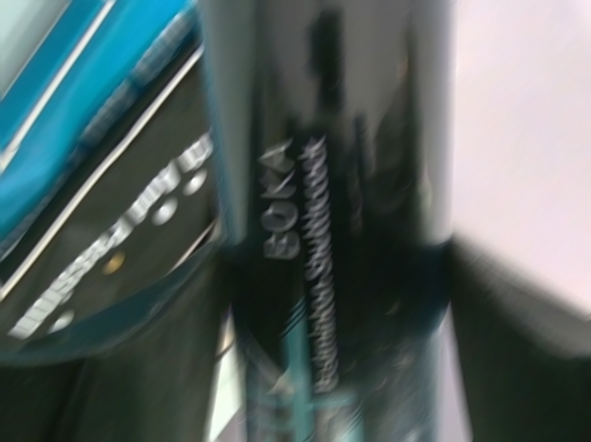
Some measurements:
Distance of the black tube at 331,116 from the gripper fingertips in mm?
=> 55
